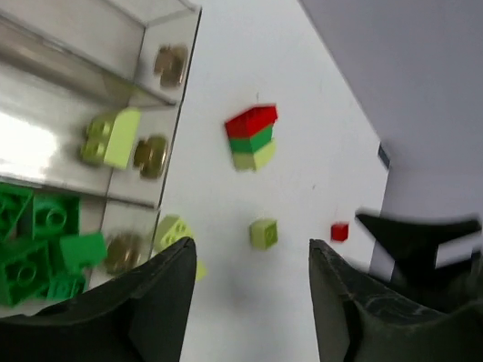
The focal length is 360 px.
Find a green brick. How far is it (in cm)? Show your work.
Location: (239, 144)
Endpoints: (231, 149), (271, 136)
Size in pixels = sqrt((271 - 231)^2 + (149 - 136)^2) = 42 px
Physical size ≈ 5.1 cm
Distance from the camera = focal length * physical size / size in pixels = 360 * 5.1 / 42 = 43.7 cm
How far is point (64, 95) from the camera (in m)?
0.261
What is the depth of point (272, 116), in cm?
42.8
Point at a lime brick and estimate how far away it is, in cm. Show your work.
Location: (244, 161)
Endpoints: (235, 165), (275, 151)
Size in pixels = sqrt((275 - 235)^2 + (165 - 151)^2) = 42 px
Physical size ≈ 5.3 cm
Distance from the camera = focal length * physical size / size in pixels = 360 * 5.3 / 42 = 45.4 cm
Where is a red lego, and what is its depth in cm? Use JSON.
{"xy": [254, 120], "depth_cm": 40.0}
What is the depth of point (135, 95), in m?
0.275
